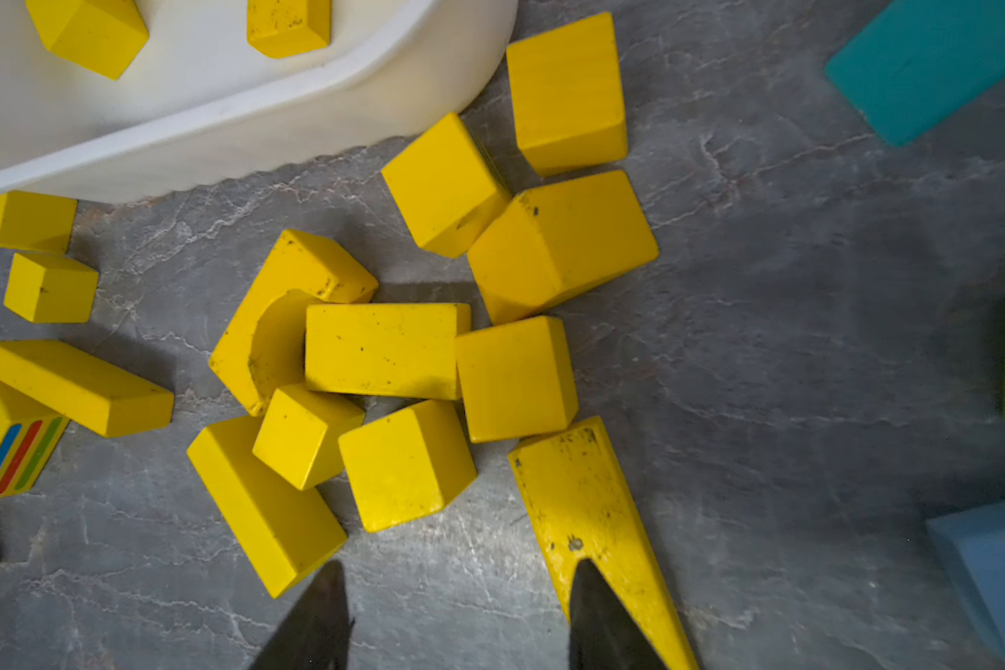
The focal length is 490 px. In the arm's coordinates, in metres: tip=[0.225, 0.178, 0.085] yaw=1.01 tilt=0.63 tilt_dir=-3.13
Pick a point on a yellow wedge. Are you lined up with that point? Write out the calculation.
Yellow wedge: at (583, 495)
Going straight down, the gripper lands at: (525, 502)
Offset right in the picture ≈ 0.018 m
Offset up in the picture ≈ 0.004 m
Picture right, in the arm's axes = (cos(yaw), sin(yaw)) = (cos(1.01), sin(1.01)) = (0.532, 0.847)
Picture up, in the arm's axes = (-sin(yaw), cos(yaw)) = (-0.847, 0.532)
Move = offset right × picture right + offset up × picture up = 0.018 × (0.532, 0.847) + 0.004 × (-0.847, 0.532) = (0.006, 0.017) m
Goal = tip + move = (0.225, 0.178) + (0.006, 0.017) = (0.231, 0.195) m
Distance to move = √(0.006² + 0.017²) = 0.018 m
Lined up (within 0.02 m)? 0.018 < 0.02, so yes
